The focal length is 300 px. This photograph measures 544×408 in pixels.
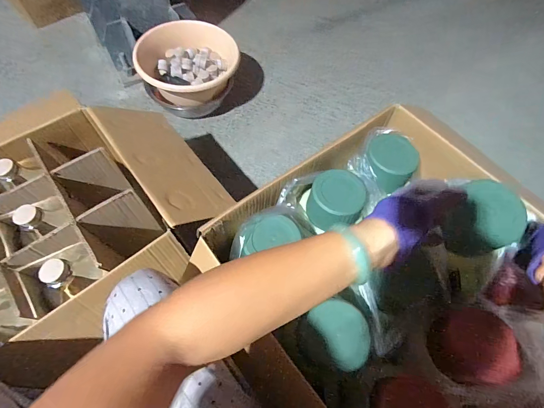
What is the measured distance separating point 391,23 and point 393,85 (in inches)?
16.44

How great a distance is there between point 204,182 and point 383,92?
1054 mm

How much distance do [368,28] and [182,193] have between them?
1.453 metres

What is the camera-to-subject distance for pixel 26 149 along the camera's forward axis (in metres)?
0.746

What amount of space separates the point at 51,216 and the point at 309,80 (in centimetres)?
115.7

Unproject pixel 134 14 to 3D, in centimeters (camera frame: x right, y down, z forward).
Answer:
(-54.0, -74.6, 119.7)

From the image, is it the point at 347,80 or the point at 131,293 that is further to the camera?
the point at 347,80

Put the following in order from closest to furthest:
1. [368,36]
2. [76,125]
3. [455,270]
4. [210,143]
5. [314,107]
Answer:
[455,270] → [76,125] → [210,143] → [314,107] → [368,36]

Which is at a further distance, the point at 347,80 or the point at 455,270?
the point at 347,80

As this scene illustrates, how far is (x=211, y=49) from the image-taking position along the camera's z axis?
1244 millimetres

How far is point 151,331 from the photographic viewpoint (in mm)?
227

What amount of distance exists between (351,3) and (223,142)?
3.753 feet

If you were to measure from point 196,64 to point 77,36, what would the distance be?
78.1cm

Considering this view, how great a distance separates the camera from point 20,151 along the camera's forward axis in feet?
2.418

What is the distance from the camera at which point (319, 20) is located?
1.628 m

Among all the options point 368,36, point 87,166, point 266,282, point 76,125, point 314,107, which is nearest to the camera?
point 266,282

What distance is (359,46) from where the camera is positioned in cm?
154.0

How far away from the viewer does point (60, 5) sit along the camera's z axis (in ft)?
5.412

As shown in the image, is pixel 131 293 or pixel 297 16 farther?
pixel 297 16

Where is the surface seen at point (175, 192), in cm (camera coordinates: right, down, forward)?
(-21.8, -2.7, 68.7)

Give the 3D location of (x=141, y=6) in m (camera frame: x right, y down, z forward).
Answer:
(-0.512, -0.774, 1.196)

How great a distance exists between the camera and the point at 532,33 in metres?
1.465

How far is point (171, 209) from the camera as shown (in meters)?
0.643
